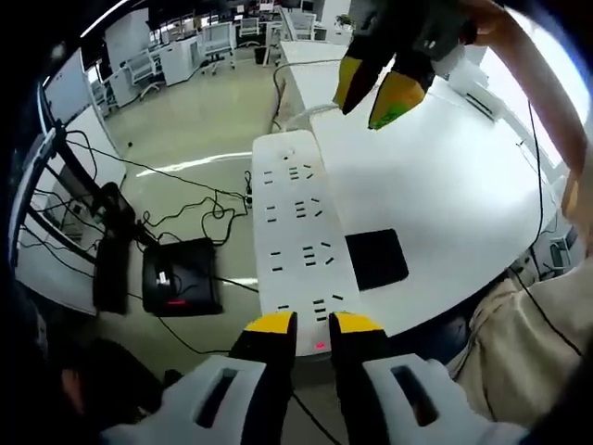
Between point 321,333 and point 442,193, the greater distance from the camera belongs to point 442,193.
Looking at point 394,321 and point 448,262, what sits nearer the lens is point 394,321.
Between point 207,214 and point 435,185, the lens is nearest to point 435,185.
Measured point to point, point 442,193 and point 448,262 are 10.1 centimeters apart.
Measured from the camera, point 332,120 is 26.4 centimeters away.
